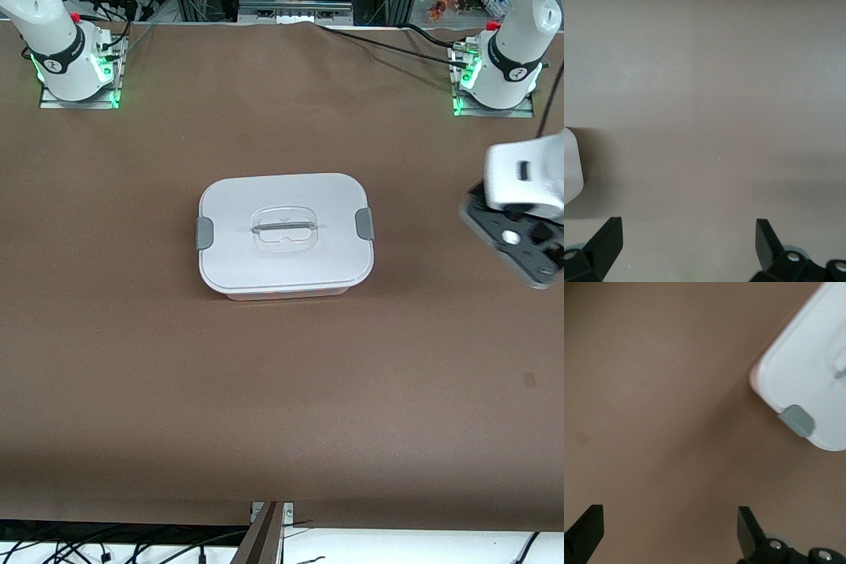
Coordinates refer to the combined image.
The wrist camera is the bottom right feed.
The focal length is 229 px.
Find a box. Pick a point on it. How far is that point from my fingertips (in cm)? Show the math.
Where the fingertips would meet: pixel (671, 511), depth ≈ 16.4 cm
Box: pixel (824, 370), depth ≈ 37.2 cm
Ahead = object depth − fingertip depth = 37.2 − 16.4 = 20.8 cm
Right of the fingertips ≈ 23.9 cm
Down from the fingertips ≈ -15.3 cm
Total distance = √(ahead² + right² + down²) = √(20.8² + 23.9² + (-15.3)²) = 35.2 cm
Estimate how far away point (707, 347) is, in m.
0.501
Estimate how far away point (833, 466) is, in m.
0.577
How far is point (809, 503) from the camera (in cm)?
59.1
